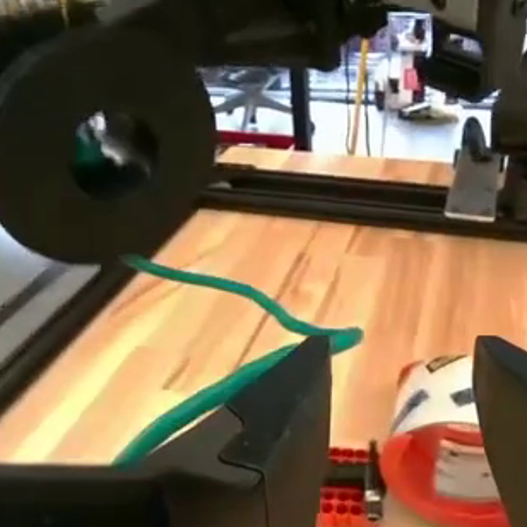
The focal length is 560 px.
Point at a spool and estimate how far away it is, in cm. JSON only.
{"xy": [433, 464], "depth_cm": 31.6}
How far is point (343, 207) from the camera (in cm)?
60.8
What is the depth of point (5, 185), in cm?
13.4
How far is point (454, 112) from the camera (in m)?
3.26
